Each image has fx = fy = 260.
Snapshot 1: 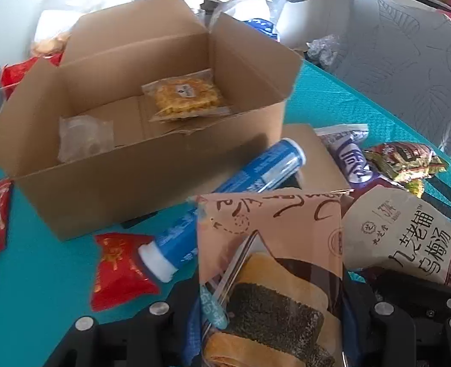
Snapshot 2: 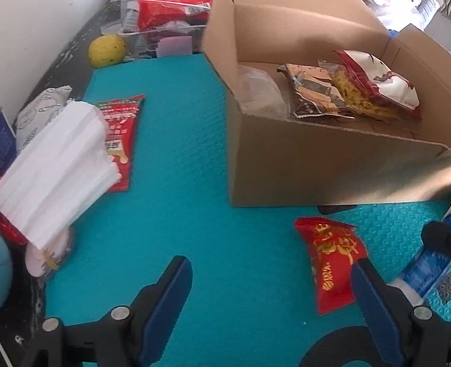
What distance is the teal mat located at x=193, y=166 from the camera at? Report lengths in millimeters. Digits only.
221

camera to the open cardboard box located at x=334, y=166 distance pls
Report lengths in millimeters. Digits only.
155

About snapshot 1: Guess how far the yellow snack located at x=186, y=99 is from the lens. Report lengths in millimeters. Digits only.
312

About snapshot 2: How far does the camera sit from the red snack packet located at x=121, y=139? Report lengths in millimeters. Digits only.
228

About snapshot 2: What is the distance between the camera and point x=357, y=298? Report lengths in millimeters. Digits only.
92

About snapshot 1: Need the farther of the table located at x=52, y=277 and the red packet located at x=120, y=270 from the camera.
table

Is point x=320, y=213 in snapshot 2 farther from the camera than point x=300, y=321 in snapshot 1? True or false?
True.

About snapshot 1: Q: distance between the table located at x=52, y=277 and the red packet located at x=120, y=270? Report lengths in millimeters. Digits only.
94

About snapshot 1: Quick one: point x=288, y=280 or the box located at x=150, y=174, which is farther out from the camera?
box located at x=150, y=174

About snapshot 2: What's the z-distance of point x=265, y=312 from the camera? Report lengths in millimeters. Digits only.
150

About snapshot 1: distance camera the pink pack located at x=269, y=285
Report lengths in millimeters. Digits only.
85

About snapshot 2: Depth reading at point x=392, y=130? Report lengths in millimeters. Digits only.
262

